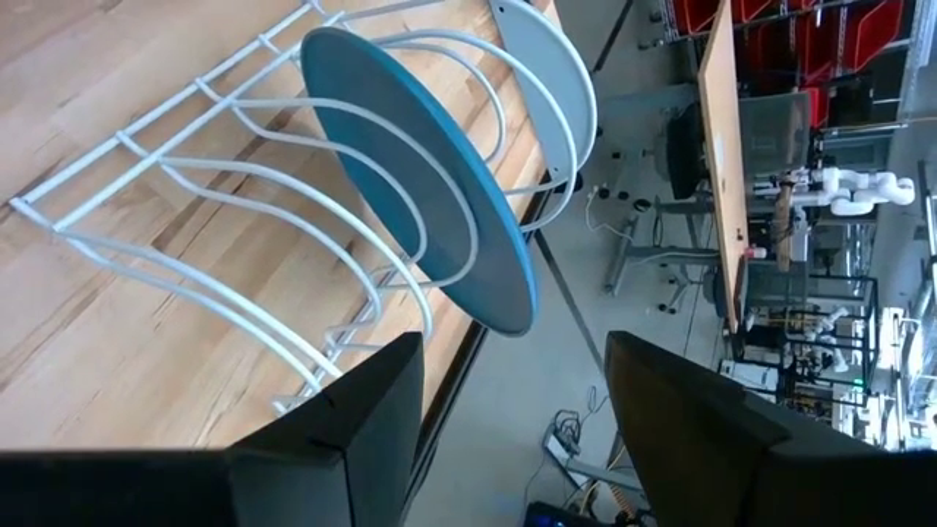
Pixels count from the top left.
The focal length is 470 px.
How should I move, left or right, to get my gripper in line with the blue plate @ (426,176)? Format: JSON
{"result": "left"}

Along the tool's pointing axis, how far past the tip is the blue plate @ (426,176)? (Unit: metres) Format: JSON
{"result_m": 0.205}

